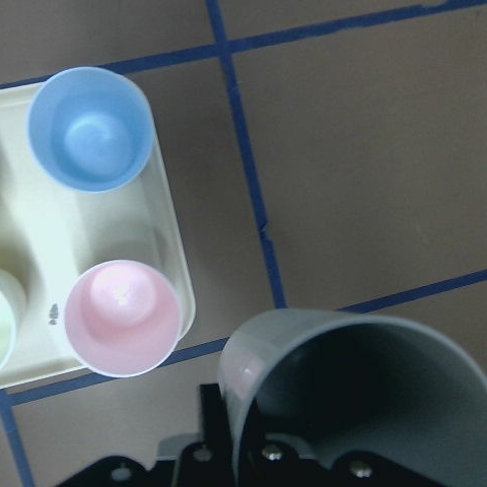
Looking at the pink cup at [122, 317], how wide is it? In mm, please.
About 81 millimetres across.
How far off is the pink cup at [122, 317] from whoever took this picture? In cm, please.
It's 35.9 centimetres away.
